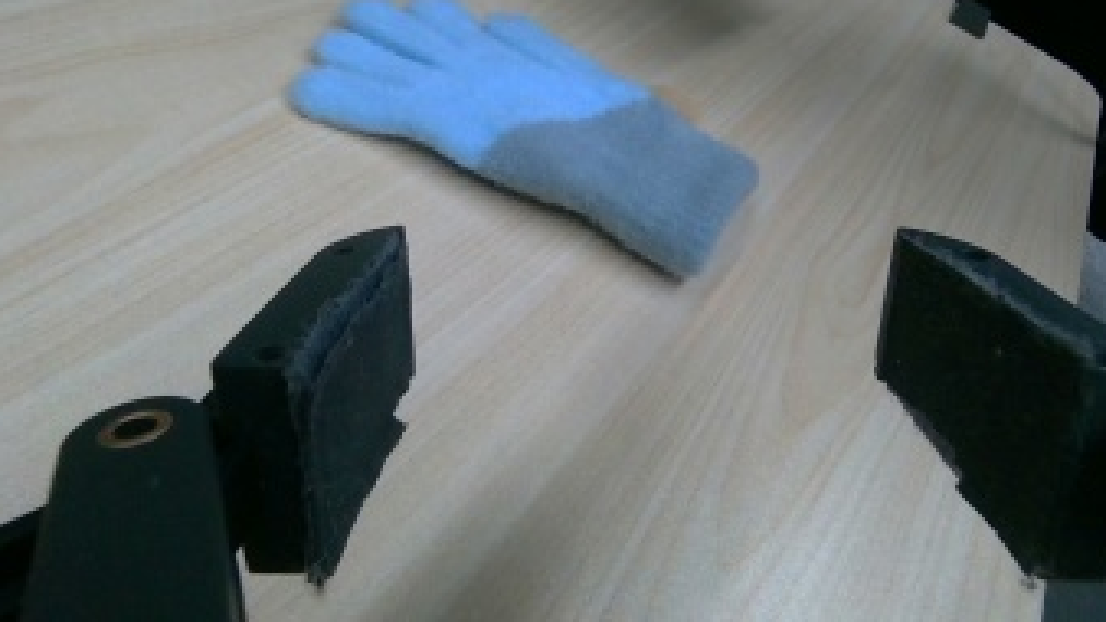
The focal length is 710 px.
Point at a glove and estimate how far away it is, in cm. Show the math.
Position in the image: (466, 86)
Edges: (332, 31), (738, 205)
Size in the image = √((738 - 332)² + (205 - 31)²) = 442 px
True size ≈ 13.1 cm
Distance = focal length · true size / size in the image = 710 · 13.1 / 442 = 21.0 cm
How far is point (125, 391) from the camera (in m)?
0.13
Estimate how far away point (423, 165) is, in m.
0.20
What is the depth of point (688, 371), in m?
0.18
